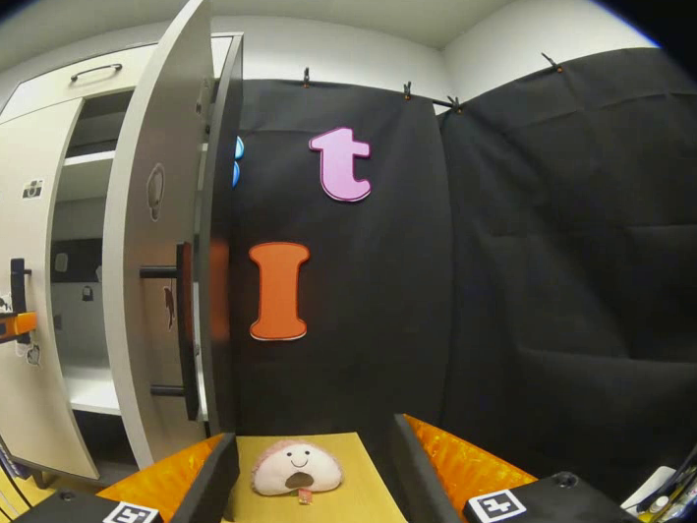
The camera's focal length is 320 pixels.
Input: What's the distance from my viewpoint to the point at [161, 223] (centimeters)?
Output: The camera is 24.5 cm from the point at [161, 223].
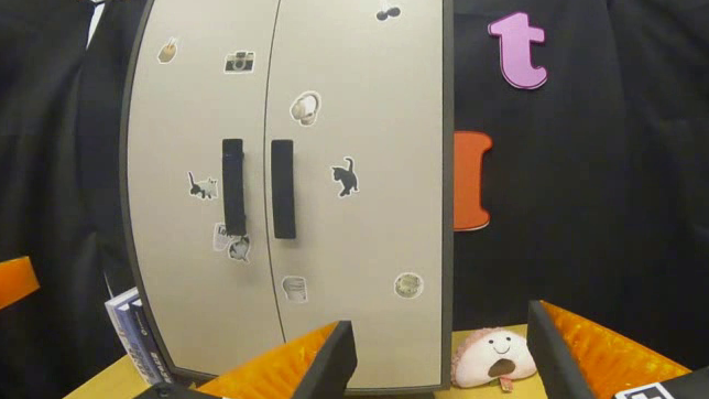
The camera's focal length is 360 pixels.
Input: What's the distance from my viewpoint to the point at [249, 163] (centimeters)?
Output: The camera is 53.1 cm from the point at [249, 163].
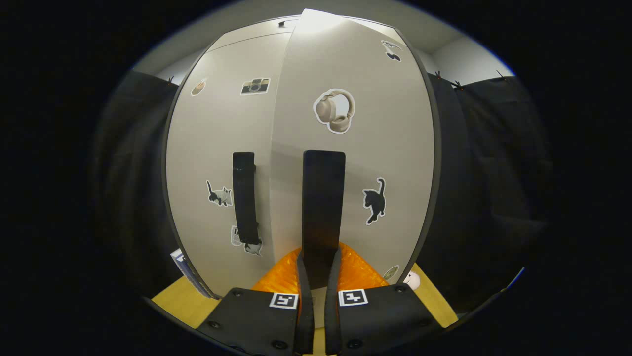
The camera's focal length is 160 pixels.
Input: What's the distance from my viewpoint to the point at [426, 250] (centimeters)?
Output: The camera is 79.5 cm from the point at [426, 250].
